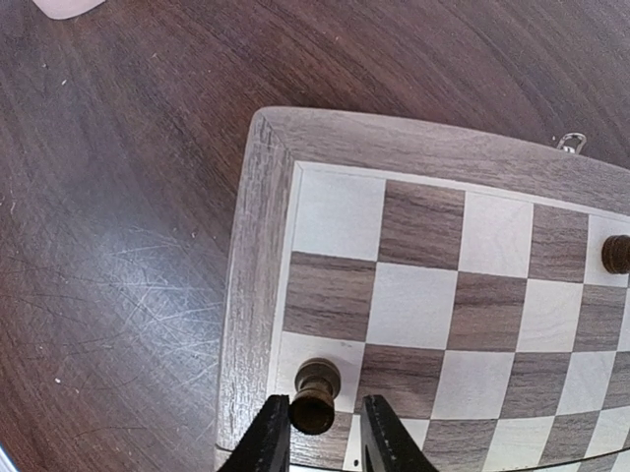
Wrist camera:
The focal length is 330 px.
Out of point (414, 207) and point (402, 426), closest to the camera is point (402, 426).
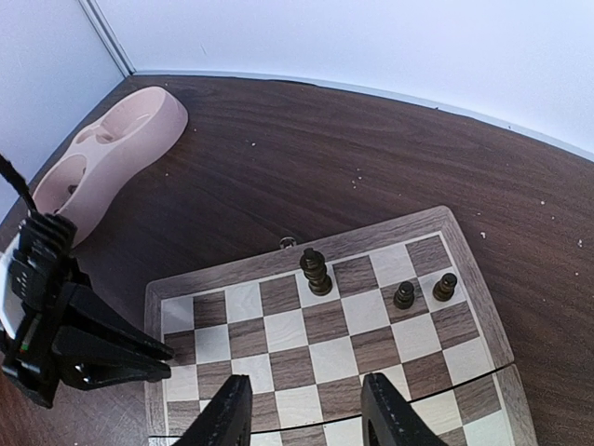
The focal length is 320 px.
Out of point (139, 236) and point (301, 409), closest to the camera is point (301, 409).
